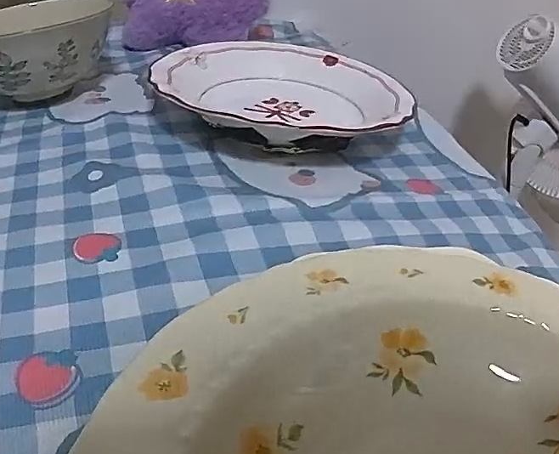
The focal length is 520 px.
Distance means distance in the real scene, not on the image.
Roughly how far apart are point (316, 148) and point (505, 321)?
0.600 feet

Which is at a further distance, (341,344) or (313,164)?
(313,164)

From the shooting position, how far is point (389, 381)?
6.09 inches

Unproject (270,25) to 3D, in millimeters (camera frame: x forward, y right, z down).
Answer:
(574, 0, -235)

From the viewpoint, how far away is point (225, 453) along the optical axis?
4.60 inches

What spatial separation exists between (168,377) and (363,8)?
62.0cm

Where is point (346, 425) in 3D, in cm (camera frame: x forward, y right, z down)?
(14.2, 2.1, 5.6)

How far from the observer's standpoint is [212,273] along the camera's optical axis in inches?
8.79

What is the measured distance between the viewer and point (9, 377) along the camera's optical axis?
0.544 ft

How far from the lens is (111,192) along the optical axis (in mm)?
270

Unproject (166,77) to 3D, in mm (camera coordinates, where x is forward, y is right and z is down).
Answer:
(337, -70, -103)

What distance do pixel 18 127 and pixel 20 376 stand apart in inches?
8.99

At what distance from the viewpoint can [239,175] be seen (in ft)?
0.97

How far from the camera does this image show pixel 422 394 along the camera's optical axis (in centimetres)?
15.5

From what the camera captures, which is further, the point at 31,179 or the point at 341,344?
the point at 31,179

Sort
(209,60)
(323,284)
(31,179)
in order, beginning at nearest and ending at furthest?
(323,284)
(31,179)
(209,60)

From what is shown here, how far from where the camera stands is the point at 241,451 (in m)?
0.12

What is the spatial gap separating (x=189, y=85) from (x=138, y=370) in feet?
0.91

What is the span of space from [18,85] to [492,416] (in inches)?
13.74

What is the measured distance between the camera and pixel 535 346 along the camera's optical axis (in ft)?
0.53

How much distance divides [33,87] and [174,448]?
0.32 meters

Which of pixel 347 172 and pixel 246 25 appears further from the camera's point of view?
pixel 246 25

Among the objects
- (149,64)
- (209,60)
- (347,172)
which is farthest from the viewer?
(149,64)
